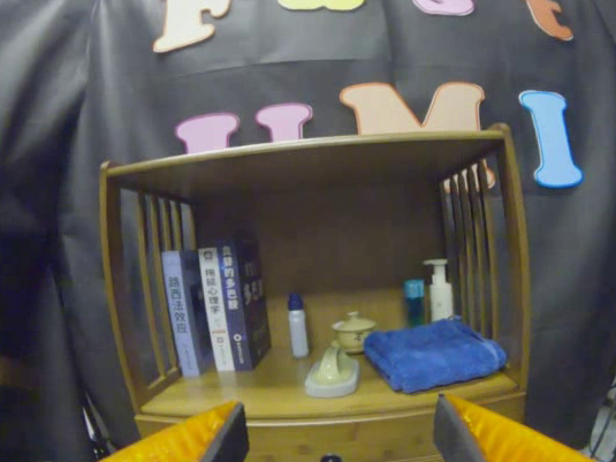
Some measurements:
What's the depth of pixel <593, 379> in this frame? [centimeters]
Approximately 77.7 cm.

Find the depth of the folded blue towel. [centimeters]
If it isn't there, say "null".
Approximately 47.6 cm.

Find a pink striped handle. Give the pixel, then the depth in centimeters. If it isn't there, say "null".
null

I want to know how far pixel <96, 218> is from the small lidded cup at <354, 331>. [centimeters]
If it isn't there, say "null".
Approximately 64.4 cm.

